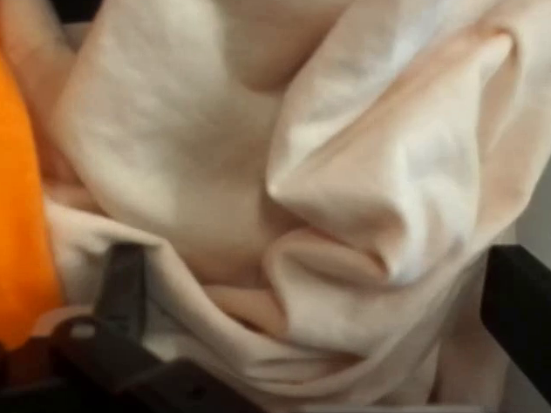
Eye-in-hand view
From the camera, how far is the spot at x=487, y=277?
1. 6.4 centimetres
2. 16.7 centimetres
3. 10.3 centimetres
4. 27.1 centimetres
2. 16.7 centimetres
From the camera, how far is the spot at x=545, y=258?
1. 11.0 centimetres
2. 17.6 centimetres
2. 17.6 centimetres
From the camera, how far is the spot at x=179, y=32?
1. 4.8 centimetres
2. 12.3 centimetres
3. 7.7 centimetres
2. 12.3 centimetres
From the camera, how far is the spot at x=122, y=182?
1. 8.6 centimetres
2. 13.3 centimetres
2. 13.3 centimetres
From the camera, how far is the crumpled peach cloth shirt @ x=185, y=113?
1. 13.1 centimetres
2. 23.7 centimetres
1. 13.1 centimetres
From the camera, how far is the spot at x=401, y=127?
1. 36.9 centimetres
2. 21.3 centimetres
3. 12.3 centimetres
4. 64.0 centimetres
3. 12.3 centimetres
